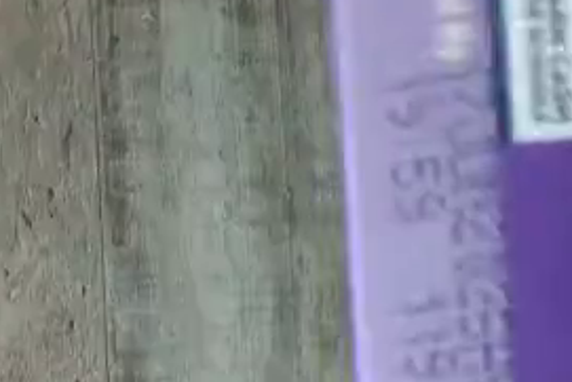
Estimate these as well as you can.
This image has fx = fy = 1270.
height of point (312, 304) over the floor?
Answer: Approximately 0.0 cm
